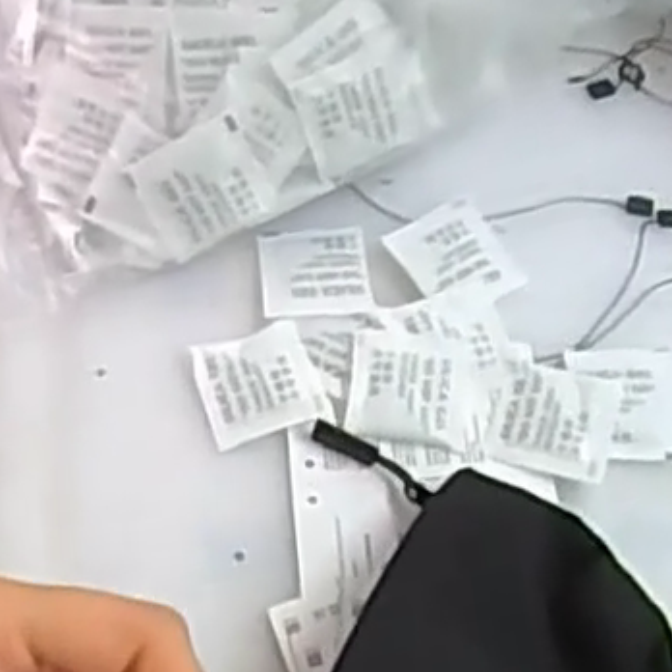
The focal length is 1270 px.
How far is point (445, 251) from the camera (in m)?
0.470
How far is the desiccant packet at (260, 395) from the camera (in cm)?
44.3
